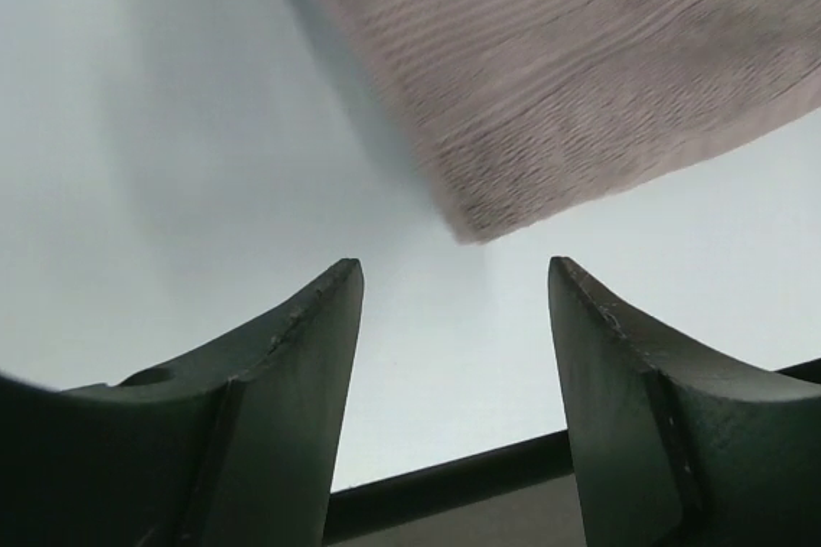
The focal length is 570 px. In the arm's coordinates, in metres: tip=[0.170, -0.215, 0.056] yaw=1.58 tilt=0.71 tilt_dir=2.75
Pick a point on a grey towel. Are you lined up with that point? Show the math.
Grey towel: at (574, 26)
Spot straight below the gripper: (405, 222)
Error right in the image ~ 0.064 m
Error up in the image ~ 0.067 m
Image right, in the arm's axes = (cos(yaw), sin(yaw)) = (cos(1.58), sin(1.58)) = (-0.009, 1.000)
Image up, in the arm's axes = (-sin(yaw), cos(yaw)) = (-1.000, -0.009)
Move = error right * image right + error up * image up = 0.064 * (-0.009, 1.000) + 0.067 * (-1.000, -0.009) = (-0.068, 0.063) m
Target = tip + move = (0.170, -0.215) + (-0.068, 0.063) = (0.102, -0.152) m
Length of the move = sqrt((-0.068)**2 + 0.063**2) = 0.093 m
Lined up (within 0.02 m)? 0.093 >= 0.02, so no
